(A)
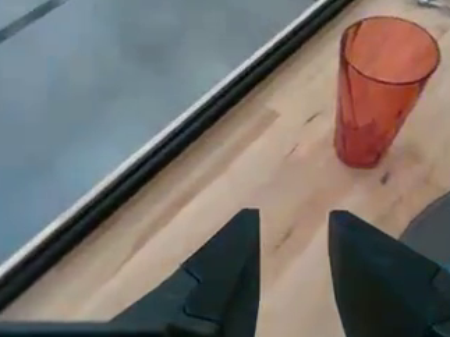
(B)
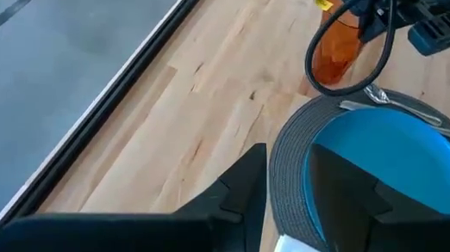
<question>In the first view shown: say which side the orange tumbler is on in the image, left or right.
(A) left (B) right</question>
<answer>(B) right</answer>
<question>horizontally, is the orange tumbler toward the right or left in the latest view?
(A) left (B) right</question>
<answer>(B) right</answer>
